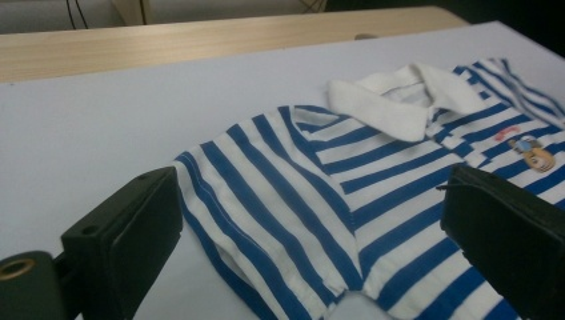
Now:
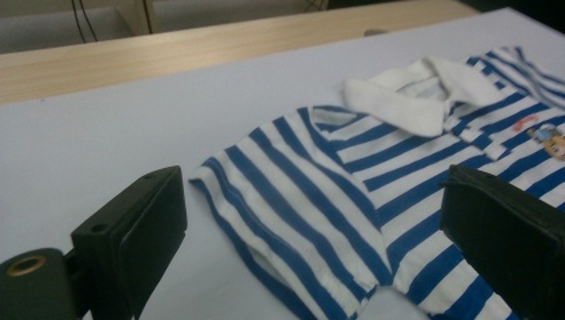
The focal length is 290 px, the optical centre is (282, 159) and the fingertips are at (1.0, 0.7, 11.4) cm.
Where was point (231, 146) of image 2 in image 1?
[207, 141]
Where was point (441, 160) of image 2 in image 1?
[422, 166]
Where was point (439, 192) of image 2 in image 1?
[417, 197]
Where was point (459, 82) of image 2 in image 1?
[444, 89]
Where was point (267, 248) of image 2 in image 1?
[235, 248]
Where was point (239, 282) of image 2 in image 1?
[202, 281]
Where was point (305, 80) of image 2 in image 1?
[291, 79]
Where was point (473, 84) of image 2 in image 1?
[458, 92]
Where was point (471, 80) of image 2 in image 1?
[456, 88]
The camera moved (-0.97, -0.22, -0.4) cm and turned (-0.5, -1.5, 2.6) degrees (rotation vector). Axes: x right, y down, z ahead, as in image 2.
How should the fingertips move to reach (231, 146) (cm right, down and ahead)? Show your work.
Same point in image 1: (207, 141)
Lens distortion: small
With the camera's turn undone = (207, 141) rotated by (0.5, 1.5, -2.6) degrees = (214, 142)
Shift in x = 214 - 231 = -17 px
Pixels from centre = 214 - 282 = -68 px
Depth = (focal length × move right - pixels from centre × move ahead) / shift = (290 × (-0.97) - (-68) × (-0.4)) / (-17) = (-281.3 - 27.2) / (-17) = -308.5 / (-17) = 18.1 cm
Right of the camera = (x - centre x) × depth / focal length = (231 - 282) × 18.1 / 290 = -3.2 cm
Down from the camera = (y - centre y) × depth / focal length = (146 - 159) × 18.1 / 290 = -0.8 cm
From the fingertips = (right, down, depth) - fingertips = (-3.2, -0.8, 18.1) - (1.0, 0.7, 11.4) = (-4.2, -1.5, 6.7) cm
Is that point where the fingertips would close? no
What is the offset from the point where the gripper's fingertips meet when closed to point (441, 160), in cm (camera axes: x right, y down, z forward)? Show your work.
Same point in image 1: (422, 166)
Lens distortion: small, but there's too little parallax to triangulate reliably
Depth by eye ≈ 20.1 cm
Right of the camera = (x - centre x) × depth / focal length = (441 - 282) × 20.1 / 290 = 11.0 cm
Down from the camera = (y - centre y) × depth / focal length = (160 - 159) × 20.1 / 290 = 0.1 cm
From the fingertips = (right, down, depth) - fingertips = (11.0, 0.1, 20.1) - (1.0, 0.7, 11.4) = (10.0, -0.6, 8.7) cm
Is that point where the fingertips would close? no
